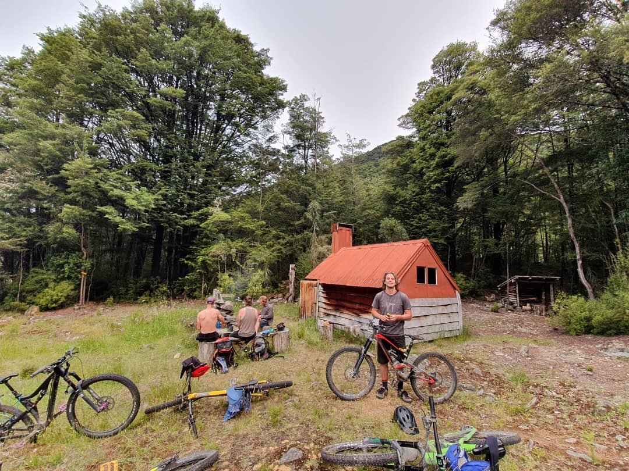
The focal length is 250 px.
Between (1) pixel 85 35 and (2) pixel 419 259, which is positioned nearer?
(2) pixel 419 259

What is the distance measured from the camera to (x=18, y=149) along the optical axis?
53.0 ft

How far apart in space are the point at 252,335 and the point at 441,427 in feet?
16.1

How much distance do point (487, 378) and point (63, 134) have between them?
81.3 ft

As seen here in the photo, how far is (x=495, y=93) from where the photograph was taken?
46.5 feet

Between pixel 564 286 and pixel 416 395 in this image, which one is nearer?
pixel 416 395

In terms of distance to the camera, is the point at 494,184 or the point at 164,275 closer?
the point at 494,184

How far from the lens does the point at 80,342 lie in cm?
852

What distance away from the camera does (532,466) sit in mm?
2873

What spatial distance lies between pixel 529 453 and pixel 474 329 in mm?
9509

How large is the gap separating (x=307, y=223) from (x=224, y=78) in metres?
13.2

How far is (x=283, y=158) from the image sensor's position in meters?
20.9

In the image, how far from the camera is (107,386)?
152 inches

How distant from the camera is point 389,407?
169 inches

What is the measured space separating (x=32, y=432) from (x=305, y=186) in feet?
56.7

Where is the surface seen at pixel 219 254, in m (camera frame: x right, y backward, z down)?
(-6.39, -16.97, 1.31)

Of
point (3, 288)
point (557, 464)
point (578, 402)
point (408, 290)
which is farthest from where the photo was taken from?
point (3, 288)

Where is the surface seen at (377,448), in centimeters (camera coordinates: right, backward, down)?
(75, -302, 255)

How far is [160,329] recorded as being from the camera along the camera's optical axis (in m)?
9.70

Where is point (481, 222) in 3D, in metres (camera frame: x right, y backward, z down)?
(14.32, -21.70, -1.12)

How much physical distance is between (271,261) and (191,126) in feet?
44.3

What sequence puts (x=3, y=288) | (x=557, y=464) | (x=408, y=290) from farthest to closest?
(x=3, y=288), (x=408, y=290), (x=557, y=464)

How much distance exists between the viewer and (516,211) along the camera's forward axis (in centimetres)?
1777
